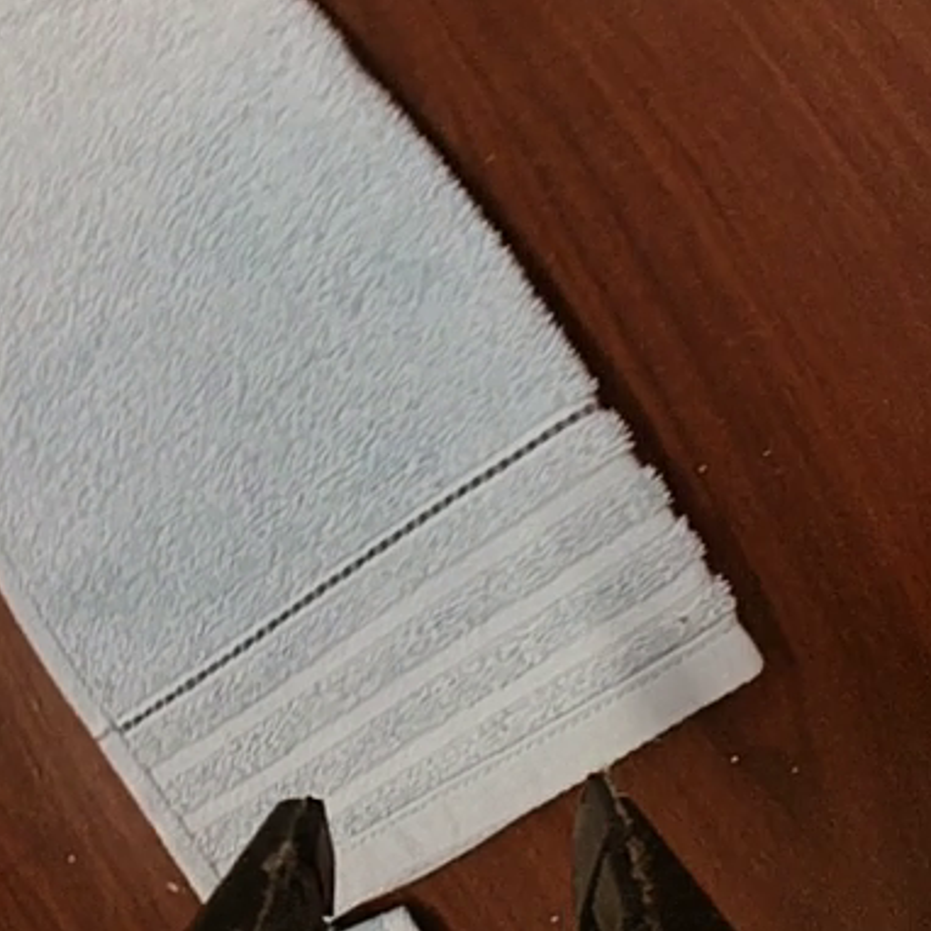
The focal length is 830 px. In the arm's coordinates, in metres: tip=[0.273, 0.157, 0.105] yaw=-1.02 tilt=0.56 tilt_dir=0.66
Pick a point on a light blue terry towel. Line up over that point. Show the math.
Light blue terry towel: pixel (313, 515)
Spot straight below the gripper: (480, 685)
Offset right in the image ~ -0.039 m
Offset up in the image ~ 0.042 m
Image right, in the arm's axes = (cos(yaw), sin(yaw)) = (cos(-1.02), sin(-1.02)) = (0.523, -0.852)
Image up, in the arm's axes = (-sin(yaw), cos(yaw)) = (0.852, 0.523)
Move = offset right * image right + offset up * image up = -0.039 * (0.523, -0.852) + 0.042 * (0.852, 0.523) = (0.015, 0.055) m
New position = tip + move = (0.273, 0.157) + (0.015, 0.055) = (0.288, 0.212) m
Length of the move = sqrt(0.015**2 + 0.055**2) = 0.057 m
Lined up already (within 0.02 m)? 0.057 >= 0.02, so no
